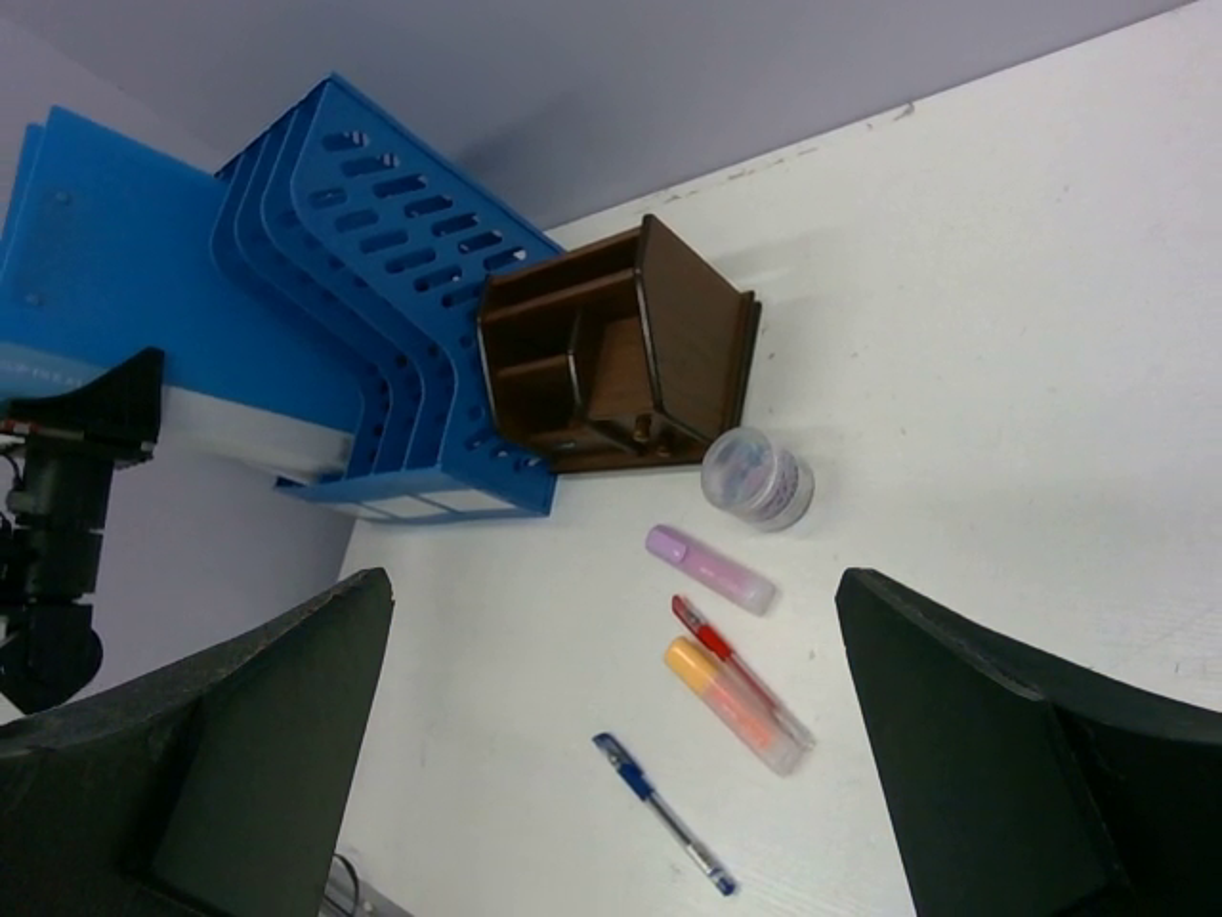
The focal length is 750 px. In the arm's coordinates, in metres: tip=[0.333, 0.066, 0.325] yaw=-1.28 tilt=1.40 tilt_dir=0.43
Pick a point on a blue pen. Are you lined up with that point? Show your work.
Blue pen: at (625, 765)
Going straight down, the gripper lands at: (1047, 753)
Gap right in the picture ≈ -0.271 m
Gap up in the picture ≈ 0.019 m
Picture right, in the arm's axes = (cos(yaw), sin(yaw)) = (cos(-1.28), sin(-1.28)) = (0.287, -0.958)
Picture up, in the arm's axes = (-sin(yaw), cos(yaw)) = (0.958, 0.287)
Move = gap right * picture right + gap up * picture up = -0.271 * (0.287, -0.958) + 0.019 * (0.958, 0.287) = (-0.060, 0.265) m
Target = tip + move = (0.333, 0.066) + (-0.060, 0.265) = (0.273, 0.331) m
Length of the move = sqrt((-0.060)^2 + 0.265^2) = 0.272 m
Lined up (within 0.02 m)? 0.272 >= 0.02, so no
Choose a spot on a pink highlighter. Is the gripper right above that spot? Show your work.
Pink highlighter: at (711, 568)
Going straight down, the gripper lands at: (1047, 753)
Gap right in the picture ≈ -0.181 m
Gap up in the picture ≈ 0.142 m
Picture right, in the arm's axes = (cos(yaw), sin(yaw)) = (cos(-1.28), sin(-1.28)) = (0.287, -0.958)
Picture up, in the arm's axes = (-sin(yaw), cos(yaw)) = (0.958, 0.287)
Move = gap right * picture right + gap up * picture up = -0.181 * (0.287, -0.958) + 0.142 * (0.958, 0.287) = (0.084, 0.214) m
Target = tip + move = (0.333, 0.066) + (0.084, 0.214) = (0.417, 0.280) m
Length of the move = sqrt(0.084^2 + 0.214^2) = 0.230 m
Lined up (within 0.02 m)? 0.230 >= 0.02, so no
